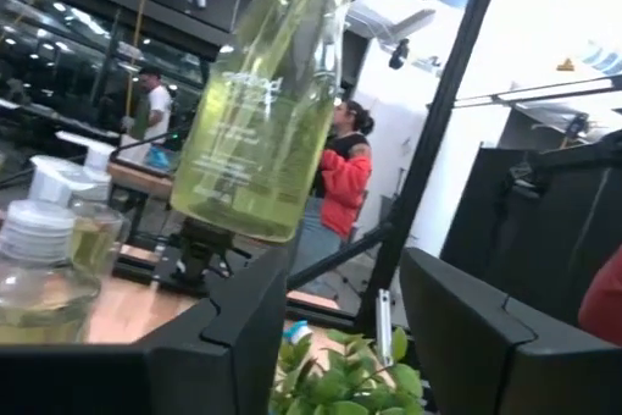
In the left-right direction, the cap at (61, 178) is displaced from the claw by 0.12 m left.
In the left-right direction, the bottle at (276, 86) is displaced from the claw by 0.03 m left.
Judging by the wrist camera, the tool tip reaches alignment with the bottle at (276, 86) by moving up.
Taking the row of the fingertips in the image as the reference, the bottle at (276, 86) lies above it.
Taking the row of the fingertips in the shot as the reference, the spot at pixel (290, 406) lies below it.
